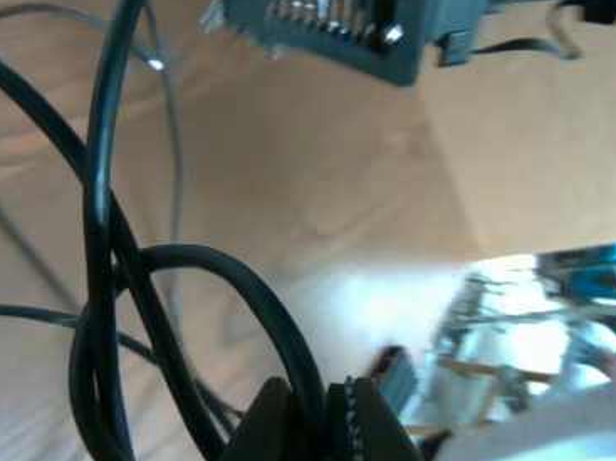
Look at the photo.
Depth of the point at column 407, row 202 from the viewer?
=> 32.1 inches
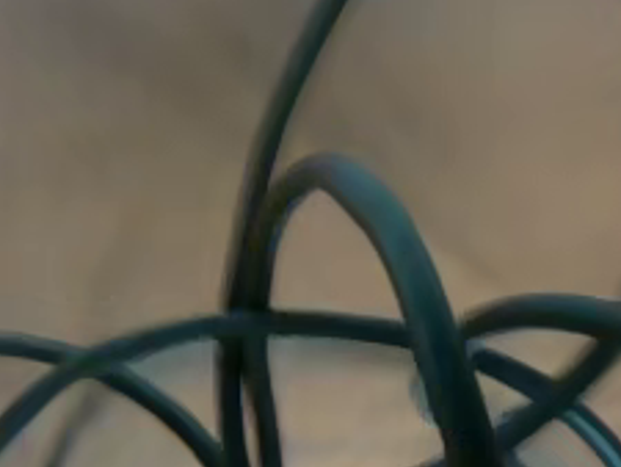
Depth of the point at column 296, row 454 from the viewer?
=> 12.4 inches
